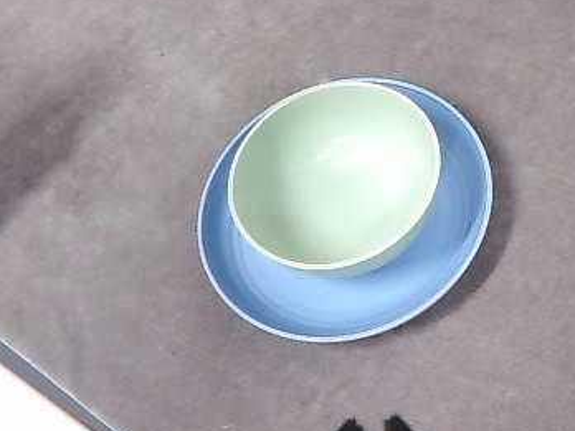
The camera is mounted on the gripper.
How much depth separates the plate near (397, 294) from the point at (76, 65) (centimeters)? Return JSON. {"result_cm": 20.2}
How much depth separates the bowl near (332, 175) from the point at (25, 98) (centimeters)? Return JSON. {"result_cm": 14.6}
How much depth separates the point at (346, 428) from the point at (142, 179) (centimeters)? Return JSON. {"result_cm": 46.4}
